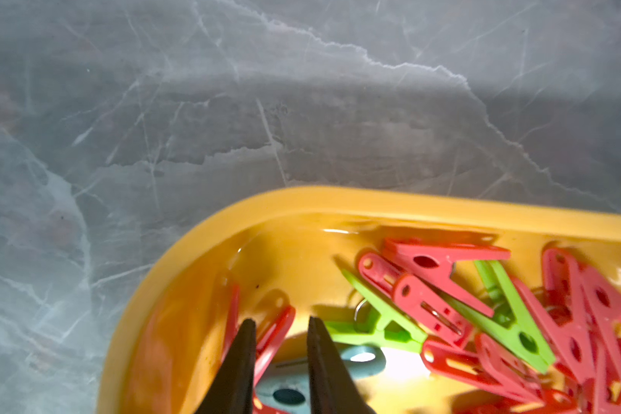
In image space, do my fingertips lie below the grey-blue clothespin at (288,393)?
no

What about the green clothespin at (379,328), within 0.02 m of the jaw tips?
no

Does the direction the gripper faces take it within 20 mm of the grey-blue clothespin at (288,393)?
no

